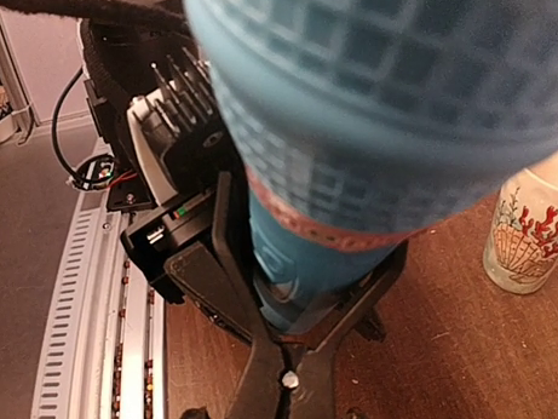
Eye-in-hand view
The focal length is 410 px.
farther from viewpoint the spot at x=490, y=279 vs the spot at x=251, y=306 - The spot at x=490, y=279.
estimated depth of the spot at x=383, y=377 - 31.2 centimeters.
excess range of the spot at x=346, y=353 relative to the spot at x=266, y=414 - 24.2 centimeters.
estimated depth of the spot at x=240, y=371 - 32.6 centimeters.
